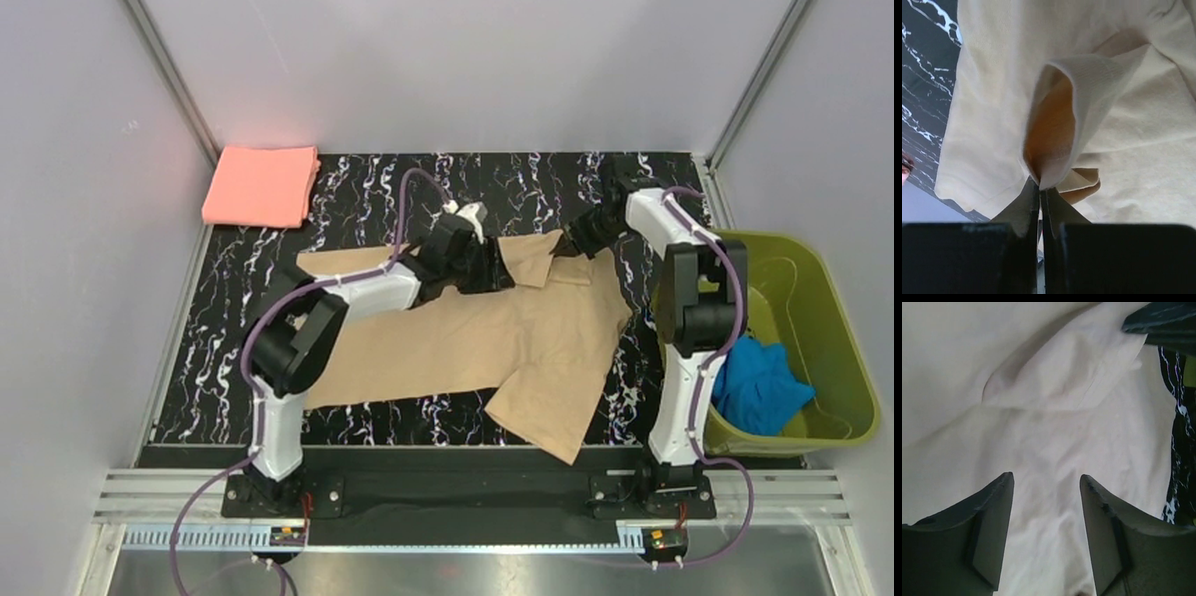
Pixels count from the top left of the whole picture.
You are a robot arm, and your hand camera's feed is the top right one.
> Which is farther out, point (1122,131) or point (1144,105)?
point (1122,131)
> Find the distance between point (1149,218) and the camera. [cm] Digits only.
24.6
> Please tell me whether point (1115,148) or point (941,78) is farther from the camera.
point (941,78)
> What's the straight distance from point (941,78) over to point (1149,218)? [cm] Digits only.
24.2
